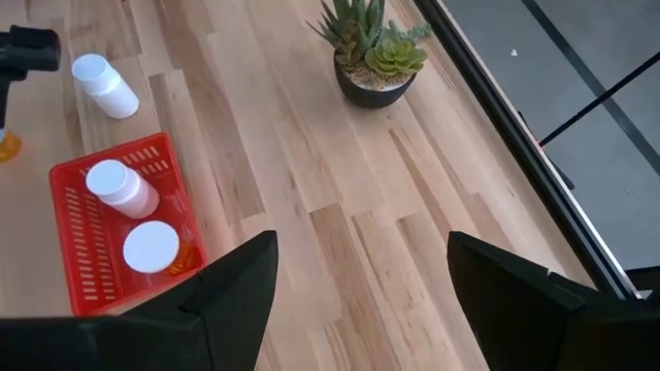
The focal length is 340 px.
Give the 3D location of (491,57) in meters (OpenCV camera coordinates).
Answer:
(0.774, -0.640, 1.649)

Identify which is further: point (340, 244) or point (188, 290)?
point (340, 244)

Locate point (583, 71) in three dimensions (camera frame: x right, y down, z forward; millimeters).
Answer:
(1245, -576, 1664)

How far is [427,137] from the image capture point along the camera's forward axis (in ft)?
1.417

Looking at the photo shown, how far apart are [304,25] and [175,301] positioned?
1.636ft

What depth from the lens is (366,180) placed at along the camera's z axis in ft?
1.324

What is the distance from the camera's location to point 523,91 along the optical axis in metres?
1.584

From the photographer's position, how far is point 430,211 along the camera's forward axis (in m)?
0.395

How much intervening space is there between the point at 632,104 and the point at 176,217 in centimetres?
204.7

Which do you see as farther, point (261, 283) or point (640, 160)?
point (640, 160)

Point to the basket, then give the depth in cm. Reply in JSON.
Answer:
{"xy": [113, 232], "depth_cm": 35.6}

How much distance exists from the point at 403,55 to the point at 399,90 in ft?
0.128

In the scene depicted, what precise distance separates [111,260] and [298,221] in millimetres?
196

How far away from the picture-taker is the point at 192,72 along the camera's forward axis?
17.45 inches

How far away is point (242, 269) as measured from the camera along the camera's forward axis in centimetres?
7.7

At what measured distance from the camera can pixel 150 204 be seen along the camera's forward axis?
0.352m

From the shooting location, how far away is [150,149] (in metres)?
0.349
